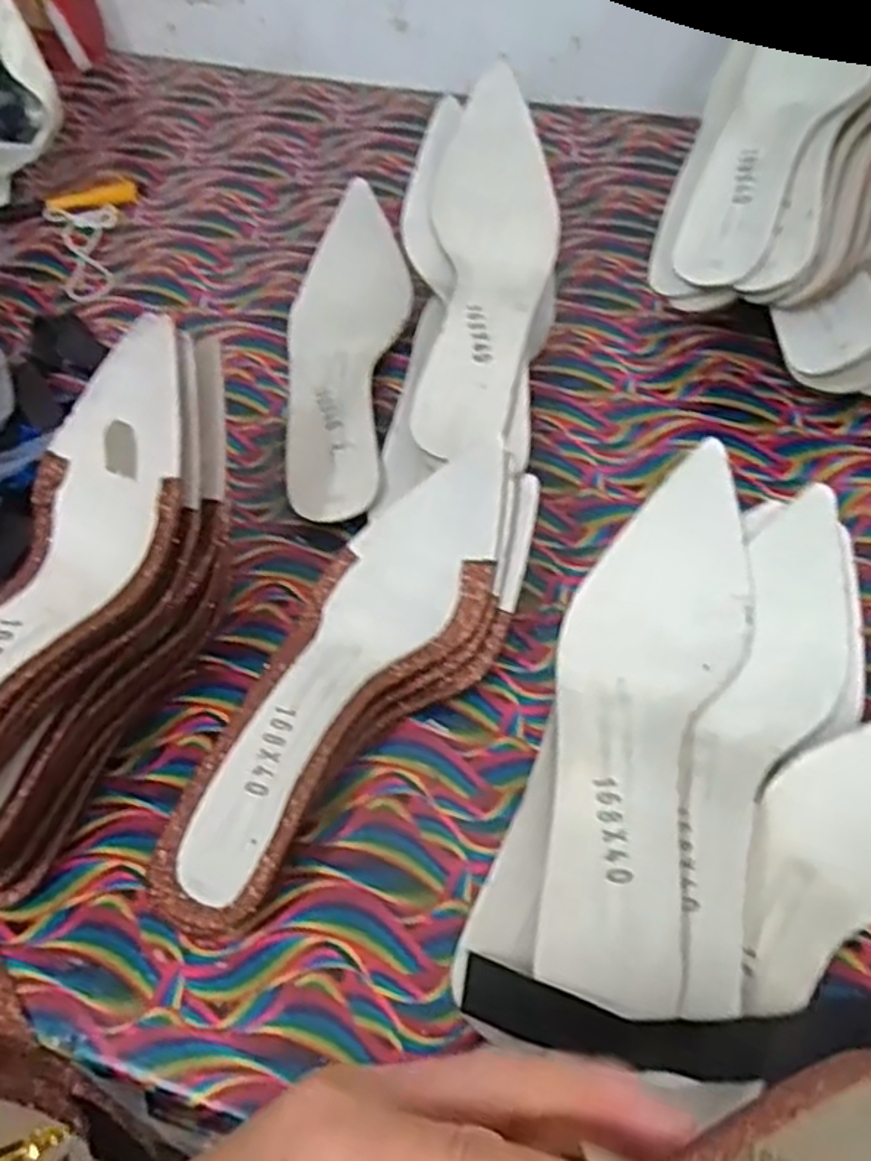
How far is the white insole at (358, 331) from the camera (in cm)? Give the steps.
Endpoints: (367, 182), (305, 520)
Real span ≈ 21.1 cm
Span in the image = √((367 - 305)² + (520 - 182)²) = 344 px
Focal length ≈ 920 px
Depth = focal length · real span / span in the image = 920 · 21.1 / 344 = 56.4 cm
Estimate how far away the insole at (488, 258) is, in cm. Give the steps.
Endpoints: (500, 62), (463, 454)
Real span ≈ 23.0 cm
Span in the image = √((500 - 463)² + (454 - 62)²) = 394 px
Depth = focal length · real span / span in the image = 920 · 23.0 / 394 = 53.7 cm
